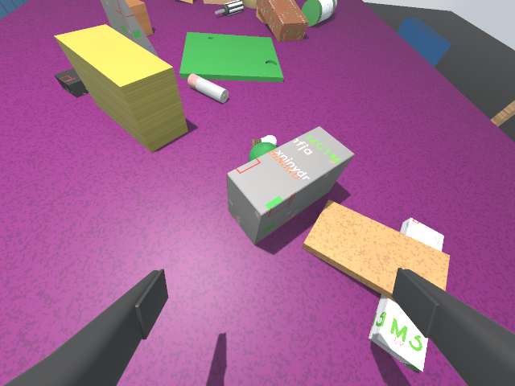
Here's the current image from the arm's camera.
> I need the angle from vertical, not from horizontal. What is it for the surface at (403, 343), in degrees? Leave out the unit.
90
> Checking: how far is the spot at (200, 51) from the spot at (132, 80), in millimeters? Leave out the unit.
270
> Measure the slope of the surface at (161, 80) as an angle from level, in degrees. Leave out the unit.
90
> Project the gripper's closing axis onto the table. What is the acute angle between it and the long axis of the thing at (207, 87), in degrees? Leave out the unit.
34
